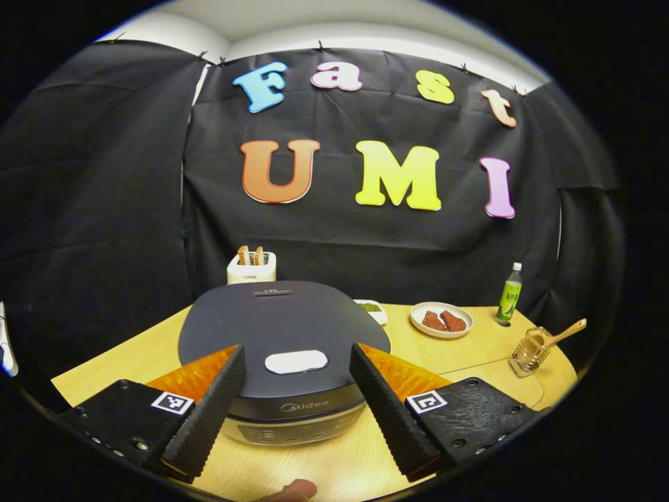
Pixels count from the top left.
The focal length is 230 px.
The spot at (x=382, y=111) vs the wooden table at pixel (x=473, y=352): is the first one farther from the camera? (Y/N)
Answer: Y.
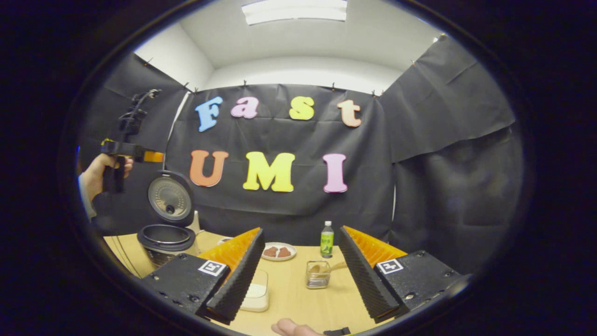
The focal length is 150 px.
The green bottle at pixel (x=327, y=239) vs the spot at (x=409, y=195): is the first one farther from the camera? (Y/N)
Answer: N.
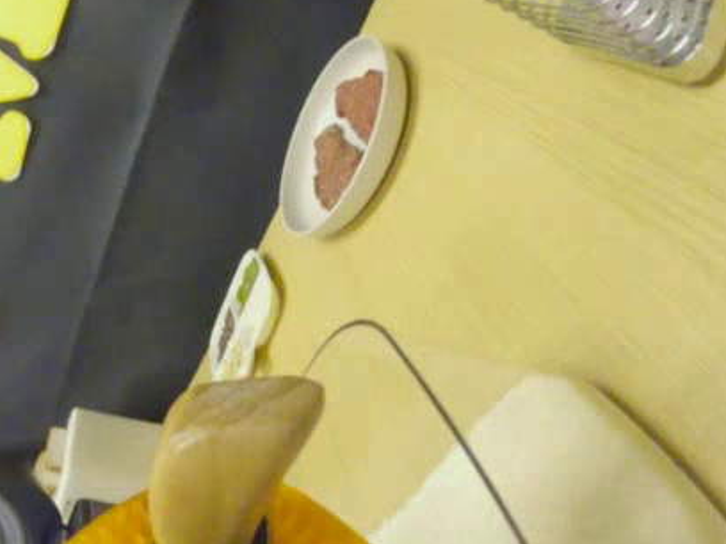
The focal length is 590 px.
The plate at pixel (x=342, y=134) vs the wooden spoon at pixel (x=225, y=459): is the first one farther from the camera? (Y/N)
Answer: Y.
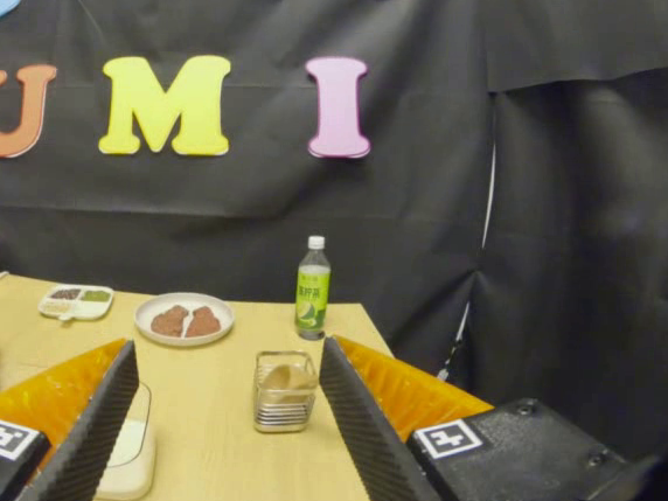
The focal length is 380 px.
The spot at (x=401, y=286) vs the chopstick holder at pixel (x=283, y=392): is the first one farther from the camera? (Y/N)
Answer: Y.
